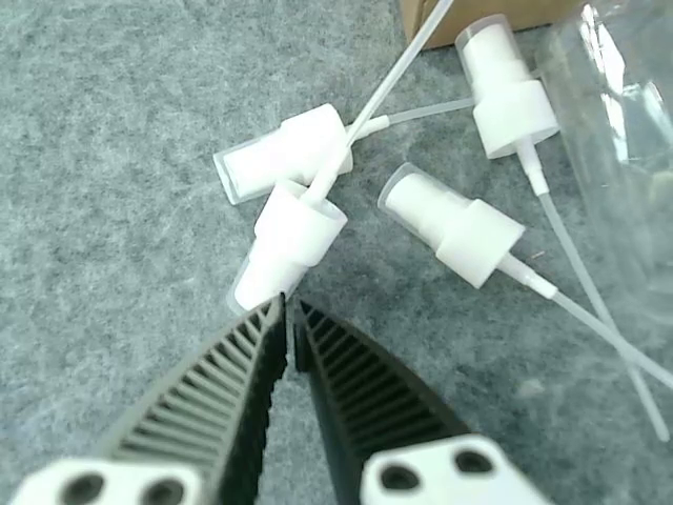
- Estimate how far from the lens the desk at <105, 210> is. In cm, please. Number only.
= 15.4
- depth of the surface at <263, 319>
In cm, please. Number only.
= 12.0
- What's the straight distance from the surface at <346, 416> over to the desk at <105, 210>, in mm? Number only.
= 108
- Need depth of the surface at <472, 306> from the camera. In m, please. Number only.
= 0.146
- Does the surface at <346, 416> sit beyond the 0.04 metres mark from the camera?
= Yes
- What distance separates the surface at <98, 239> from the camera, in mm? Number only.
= 153
